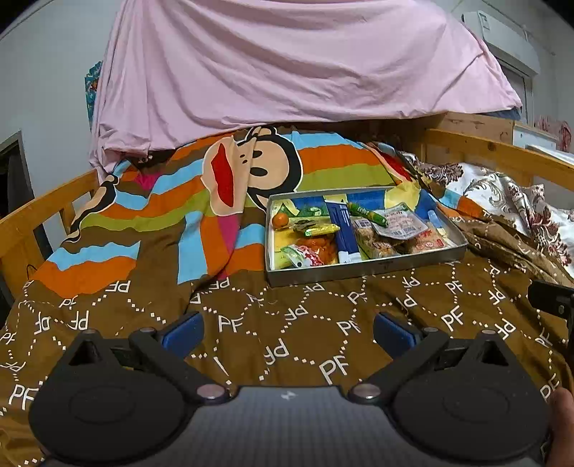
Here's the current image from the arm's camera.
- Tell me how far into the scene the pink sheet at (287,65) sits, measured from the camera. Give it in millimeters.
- 698 millimeters
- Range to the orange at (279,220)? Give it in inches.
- 20.7 inches
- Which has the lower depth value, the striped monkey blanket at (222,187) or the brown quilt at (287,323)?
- the brown quilt
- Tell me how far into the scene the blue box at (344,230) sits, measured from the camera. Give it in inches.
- 18.2 inches
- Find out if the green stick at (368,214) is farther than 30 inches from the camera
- no
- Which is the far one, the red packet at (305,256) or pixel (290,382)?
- the red packet at (305,256)
